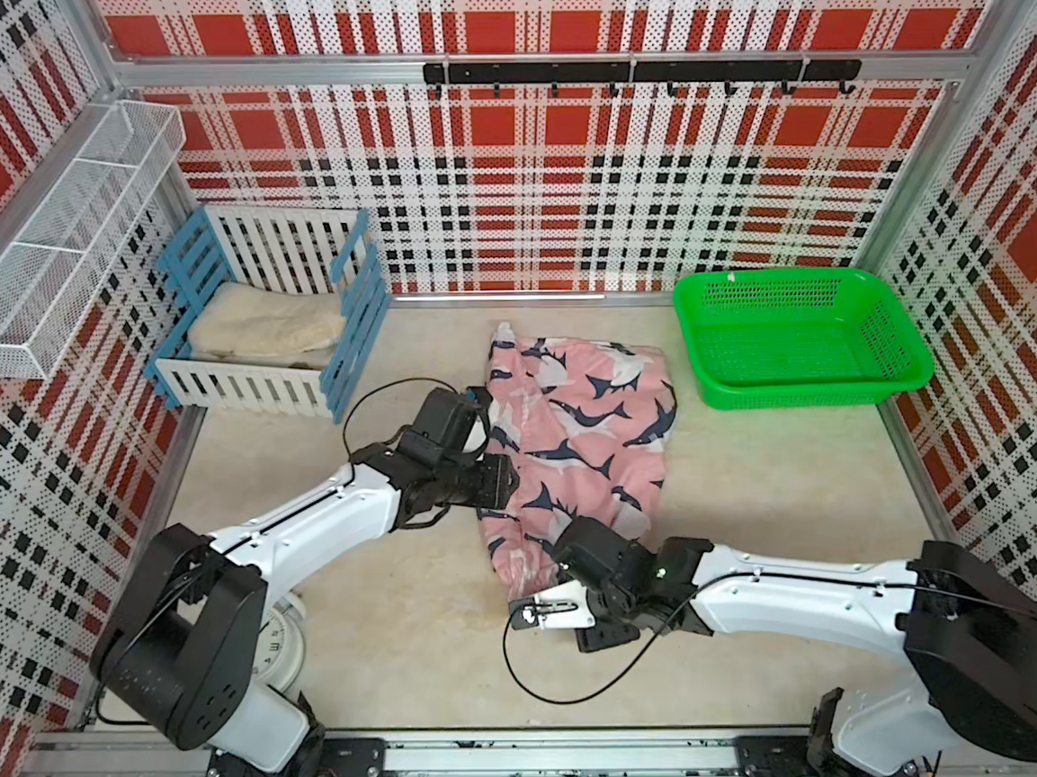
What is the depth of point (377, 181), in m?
1.098
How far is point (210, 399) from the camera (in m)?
1.063
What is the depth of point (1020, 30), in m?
0.857
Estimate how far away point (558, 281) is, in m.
1.278
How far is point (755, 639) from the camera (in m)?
0.849
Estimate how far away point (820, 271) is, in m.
1.211
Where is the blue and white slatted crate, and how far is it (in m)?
(269, 306), 1.175 m
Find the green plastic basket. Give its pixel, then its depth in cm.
(791, 339), 119.5 cm
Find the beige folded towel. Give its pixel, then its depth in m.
(236, 320), 1.140 m
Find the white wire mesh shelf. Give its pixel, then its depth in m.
(23, 310), 0.705 m
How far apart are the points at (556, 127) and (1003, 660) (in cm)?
84.3
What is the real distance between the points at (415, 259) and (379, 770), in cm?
82.4
